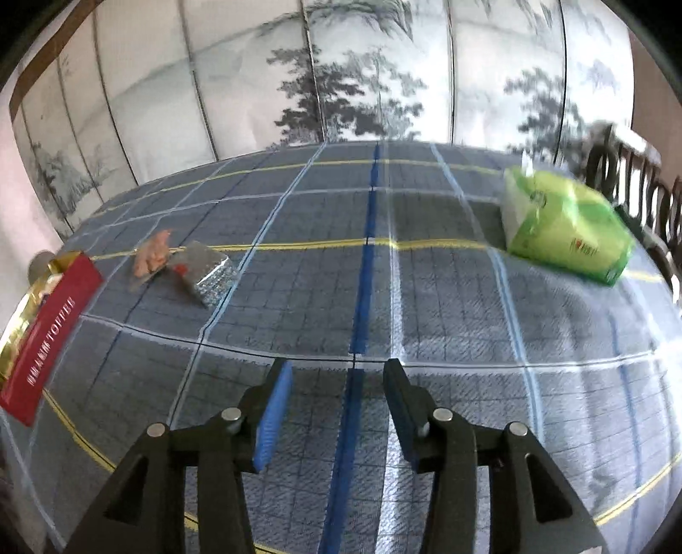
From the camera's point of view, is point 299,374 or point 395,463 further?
point 299,374

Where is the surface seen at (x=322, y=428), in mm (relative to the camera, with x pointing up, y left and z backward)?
(-65, 7, -116)

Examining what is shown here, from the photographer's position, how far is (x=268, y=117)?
2.627ft

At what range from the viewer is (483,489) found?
0.267 ft

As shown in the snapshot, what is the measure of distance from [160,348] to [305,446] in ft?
0.425

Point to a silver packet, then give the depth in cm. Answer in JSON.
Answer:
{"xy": [209, 272], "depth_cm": 17.5}

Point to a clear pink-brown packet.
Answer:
(151, 255)

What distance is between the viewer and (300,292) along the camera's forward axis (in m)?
0.183

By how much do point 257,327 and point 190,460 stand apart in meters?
0.111

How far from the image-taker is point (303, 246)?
0.720 feet

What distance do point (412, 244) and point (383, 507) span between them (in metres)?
0.185

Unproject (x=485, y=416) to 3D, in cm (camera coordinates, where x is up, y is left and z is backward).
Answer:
(-6.1, -7.6, -10.7)

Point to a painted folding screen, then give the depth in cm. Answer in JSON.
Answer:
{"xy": [341, 76], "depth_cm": 66.1}

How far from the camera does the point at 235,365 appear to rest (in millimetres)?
147

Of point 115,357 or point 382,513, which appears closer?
point 382,513

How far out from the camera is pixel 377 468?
99mm

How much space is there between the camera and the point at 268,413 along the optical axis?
7.6 cm

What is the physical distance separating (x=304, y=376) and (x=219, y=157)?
1.154m

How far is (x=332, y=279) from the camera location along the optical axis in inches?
7.37

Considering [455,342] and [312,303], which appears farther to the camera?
[312,303]
